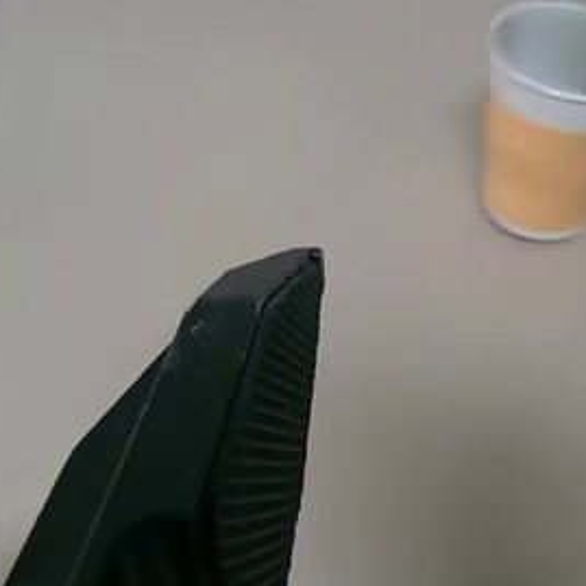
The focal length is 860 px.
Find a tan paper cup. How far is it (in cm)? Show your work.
Pixel: (554, 140)
Edge pixels: (564, 237), (576, 4)
Apparent span = √((576 − 564)² + (237 − 4)²) = 233 px
Actual span ≈ 10.0 cm
Depth = focal length × actual span ÷ apparent span = 860 × 10.0 ÷ 233 = 36.9 cm
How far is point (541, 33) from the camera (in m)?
0.368
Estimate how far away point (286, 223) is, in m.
0.417
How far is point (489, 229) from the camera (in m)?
0.395
